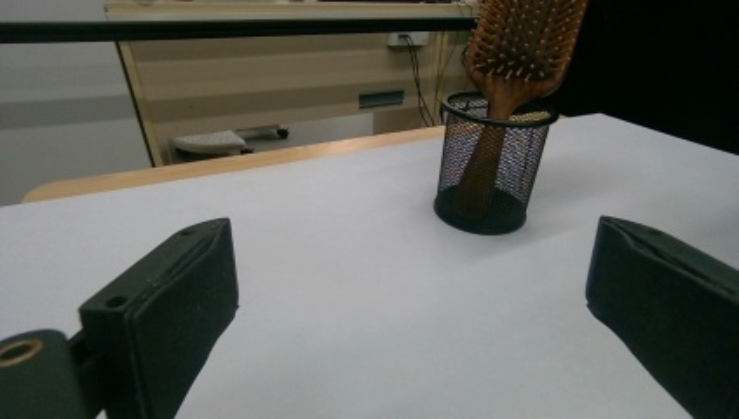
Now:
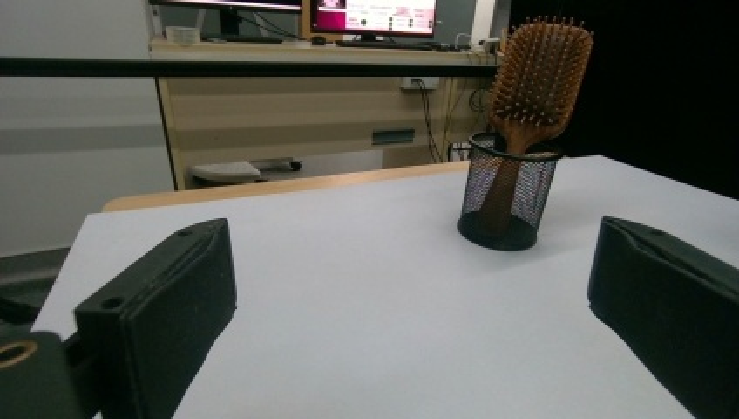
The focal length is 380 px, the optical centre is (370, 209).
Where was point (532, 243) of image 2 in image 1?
[520, 224]
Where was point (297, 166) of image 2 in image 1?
[284, 134]
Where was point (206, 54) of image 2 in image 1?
[170, 14]
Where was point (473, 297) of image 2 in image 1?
[445, 298]
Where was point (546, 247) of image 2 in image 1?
[536, 227]
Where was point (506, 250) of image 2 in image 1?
[489, 234]
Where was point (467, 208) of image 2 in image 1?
[444, 184]
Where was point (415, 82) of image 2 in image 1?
[403, 39]
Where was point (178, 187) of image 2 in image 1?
[155, 163]
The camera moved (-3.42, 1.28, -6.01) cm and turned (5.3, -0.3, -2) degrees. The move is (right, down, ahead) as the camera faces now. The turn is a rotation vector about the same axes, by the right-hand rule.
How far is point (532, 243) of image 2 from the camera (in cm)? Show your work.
Same point in image 1: (520, 224)
Lens distortion: small
Corrected for the turn = (520, 224) rotated by (-5.3, 0.3, 2) degrees = (522, 265)
Shift in y = 265 - 243 = 22 px
Pixels from centre = 265 - 209 = 56 px
Depth = (focal length · move down - pixels from centre · move ahead) / shift = (380 · 1.28 - 56 · (-6.01)) / 22 = (486.4 - (-336.56)) / 22 = 822.96 / 22 = 37.4 cm
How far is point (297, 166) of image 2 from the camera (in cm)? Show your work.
Same point in image 1: (284, 134)
Lens distortion: small
Corrected for the turn = (284, 134) rotated by (-5.3, 0.3, 2) degrees = (289, 167)
Shift in x = 289 - 297 = -8 px, too small to triangulate
Estimated depth ≈ 224.8 cm
